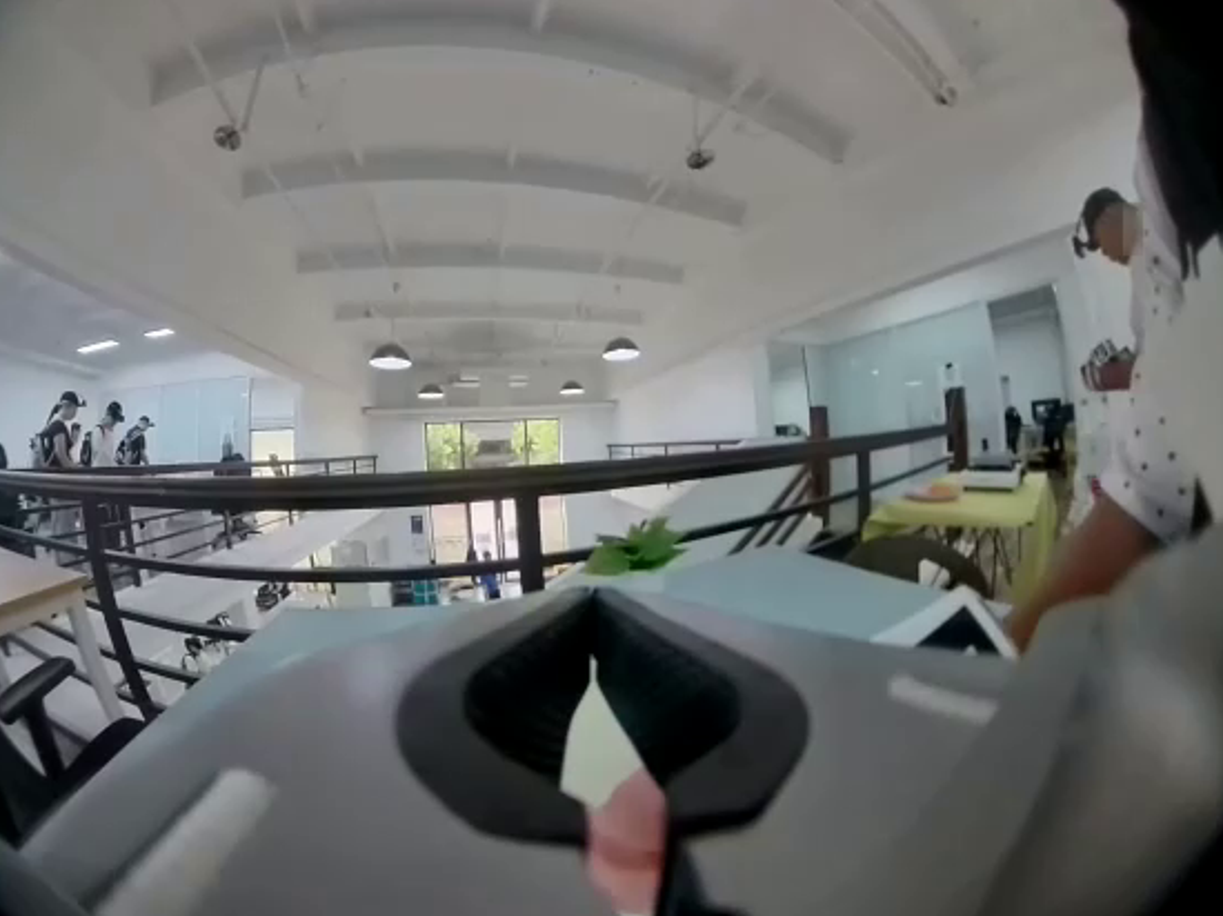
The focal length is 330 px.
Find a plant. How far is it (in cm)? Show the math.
Location: (637, 550)
Opposite edges: (584, 569), (678, 535)
Size in pixels = sqrt((678 - 584)^2 + (569 - 535)^2) = 100 px
Physical size: about 16.9 cm
Depth = focal length * physical size / size in pixels = 330 * 16.9 / 100 = 55.8 cm
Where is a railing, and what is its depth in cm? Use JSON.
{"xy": [421, 492], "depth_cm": 71.3}
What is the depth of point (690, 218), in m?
3.935
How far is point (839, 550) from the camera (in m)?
1.201
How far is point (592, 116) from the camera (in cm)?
242.2
